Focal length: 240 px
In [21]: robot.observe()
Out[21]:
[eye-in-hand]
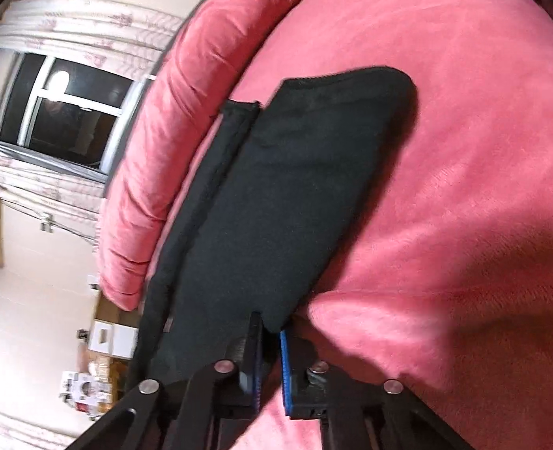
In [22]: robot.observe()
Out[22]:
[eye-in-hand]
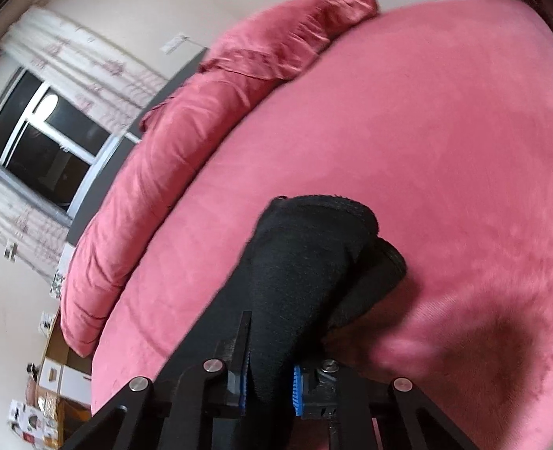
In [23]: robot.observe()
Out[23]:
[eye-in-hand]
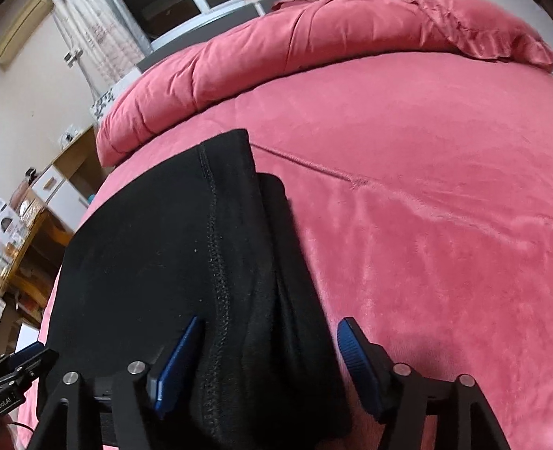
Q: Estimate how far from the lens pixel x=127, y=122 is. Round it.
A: Estimated at 56 cm.
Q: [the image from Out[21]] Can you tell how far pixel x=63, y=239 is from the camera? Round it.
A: I'd say 156 cm.
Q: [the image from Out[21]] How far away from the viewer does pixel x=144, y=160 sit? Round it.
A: Somewhere near 50 cm.
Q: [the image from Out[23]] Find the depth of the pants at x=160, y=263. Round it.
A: 15 cm.
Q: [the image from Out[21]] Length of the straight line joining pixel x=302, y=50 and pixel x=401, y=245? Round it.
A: approx 27 cm
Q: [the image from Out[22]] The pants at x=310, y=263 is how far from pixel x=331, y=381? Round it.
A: Around 4 cm.
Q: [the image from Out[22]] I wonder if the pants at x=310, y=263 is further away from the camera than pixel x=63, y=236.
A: no
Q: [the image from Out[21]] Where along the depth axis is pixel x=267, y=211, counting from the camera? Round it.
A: It's 15 cm away.
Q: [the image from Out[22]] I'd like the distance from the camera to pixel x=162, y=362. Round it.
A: It's 26 cm away.
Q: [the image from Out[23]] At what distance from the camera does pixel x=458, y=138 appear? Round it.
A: 19 cm or so.
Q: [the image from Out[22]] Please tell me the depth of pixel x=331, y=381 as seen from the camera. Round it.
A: 7 cm from the camera.
